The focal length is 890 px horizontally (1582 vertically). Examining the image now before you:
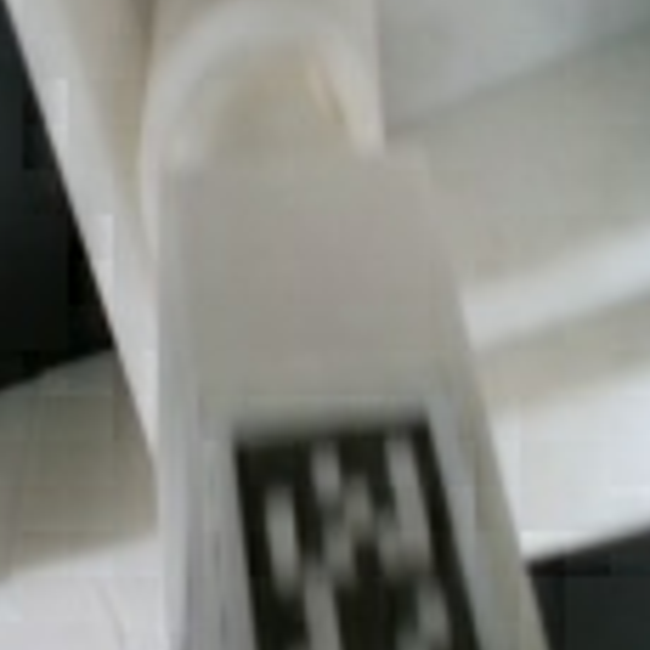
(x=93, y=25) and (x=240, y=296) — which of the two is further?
(x=93, y=25)

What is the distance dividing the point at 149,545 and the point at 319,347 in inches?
2.53

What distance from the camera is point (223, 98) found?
11.4cm

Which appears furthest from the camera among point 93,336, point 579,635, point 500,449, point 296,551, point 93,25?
point 579,635

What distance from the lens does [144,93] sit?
0.421 ft

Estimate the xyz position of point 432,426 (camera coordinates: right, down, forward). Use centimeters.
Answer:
(1.0, 0.6, 9.0)

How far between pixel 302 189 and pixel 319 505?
25 millimetres

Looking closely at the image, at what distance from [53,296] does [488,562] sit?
10.2cm

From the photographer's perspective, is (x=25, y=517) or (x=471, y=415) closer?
(x=471, y=415)

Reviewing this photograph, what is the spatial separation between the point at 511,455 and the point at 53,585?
7.7 cm

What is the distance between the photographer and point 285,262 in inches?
3.79

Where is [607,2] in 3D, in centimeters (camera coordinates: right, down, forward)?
(4.2, -2.7, 14.3)

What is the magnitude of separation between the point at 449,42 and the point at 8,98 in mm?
72

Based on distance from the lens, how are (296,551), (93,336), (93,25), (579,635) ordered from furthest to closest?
(579,635) → (93,336) → (93,25) → (296,551)

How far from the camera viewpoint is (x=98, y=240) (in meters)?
0.121

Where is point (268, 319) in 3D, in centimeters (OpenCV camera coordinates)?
(-0.6, 0.0, 9.3)

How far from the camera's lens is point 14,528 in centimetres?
15.3

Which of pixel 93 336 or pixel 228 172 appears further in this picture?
pixel 93 336

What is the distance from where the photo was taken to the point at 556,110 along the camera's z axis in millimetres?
150

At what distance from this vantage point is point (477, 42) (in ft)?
0.475

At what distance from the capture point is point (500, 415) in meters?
0.141

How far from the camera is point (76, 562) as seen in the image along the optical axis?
148 mm

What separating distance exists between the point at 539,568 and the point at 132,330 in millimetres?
106
